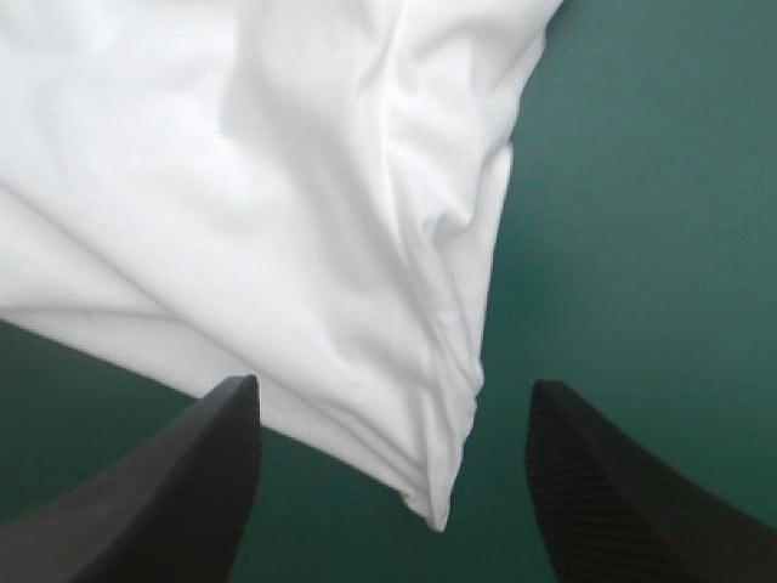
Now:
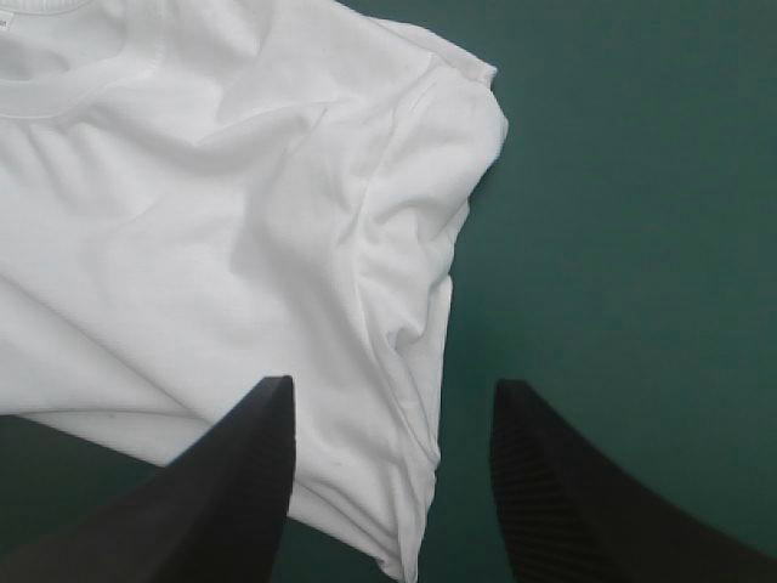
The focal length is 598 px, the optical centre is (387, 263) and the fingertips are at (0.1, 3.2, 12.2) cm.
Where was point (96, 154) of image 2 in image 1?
out of view
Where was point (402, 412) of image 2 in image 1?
[438, 326]
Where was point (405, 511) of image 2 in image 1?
[437, 443]
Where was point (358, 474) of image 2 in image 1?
[381, 397]
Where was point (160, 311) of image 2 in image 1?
[135, 191]
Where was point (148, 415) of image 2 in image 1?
[131, 318]
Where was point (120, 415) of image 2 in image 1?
[99, 317]
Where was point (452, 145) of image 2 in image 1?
out of view
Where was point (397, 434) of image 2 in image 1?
[431, 353]
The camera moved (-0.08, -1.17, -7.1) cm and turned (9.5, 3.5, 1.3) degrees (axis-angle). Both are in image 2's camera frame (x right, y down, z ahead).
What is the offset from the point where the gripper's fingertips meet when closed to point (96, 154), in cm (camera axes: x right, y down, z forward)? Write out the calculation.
In image 1: out of view, so can't triangulate
Depth by eye ≈ 31.6 cm
Right of the camera ≈ -15.2 cm
Down from the camera ≈ -5.7 cm
From the fingertips = (right, down, depth) - fingertips = (-15.2, -5.7, 31.6) - (0.1, 3.2, 12.2) = (-15.3, -8.9, 19.4) cm
Would the fingertips close on that exact spot? no
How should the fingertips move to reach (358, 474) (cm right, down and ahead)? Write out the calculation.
In image 1: (381, 397)
Lens distortion: small
Without the rotation = (381, 397) rotated by (-9.5, -3.5, -1.3) degrees = (347, 507)
Parallax in y = 507 - 474 = 33 px
Pixels from centre = 507 - 263 = 244 px
Depth = (focal length × move down - pixels from centre × move ahead) / parallax = (598 × (-1.17) - 244 × (-7.1)) / 33 = (-699.66 - (-1732.4)) / 33 = 1032.74 / 33 = 31.3 cm
Right of the camera = (x - centre x) × depth / focal length = (358 - 387) × 31.3 / 598 = -1.5 cm
Down from the camera = (y - centre y) × depth / focal length = (474 - 263) × 31.3 / 598 = 11.0 cm
From the fingertips = (right, down, depth) - fingertips = (-1.5, 11.0, 31.3) - (0.1, 3.2, 12.2) = (-1.6, 7.8, 19.1) cm
Would the fingertips close on that exact spot? no
